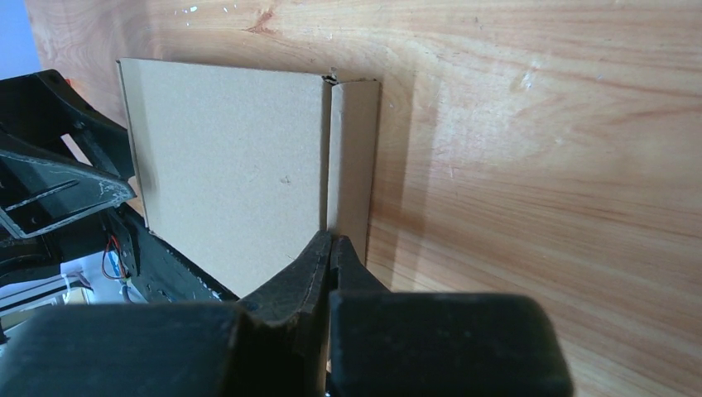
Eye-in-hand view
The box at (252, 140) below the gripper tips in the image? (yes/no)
no
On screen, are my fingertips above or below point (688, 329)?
above
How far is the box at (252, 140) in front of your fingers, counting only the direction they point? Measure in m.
0.047
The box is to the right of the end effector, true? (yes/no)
no
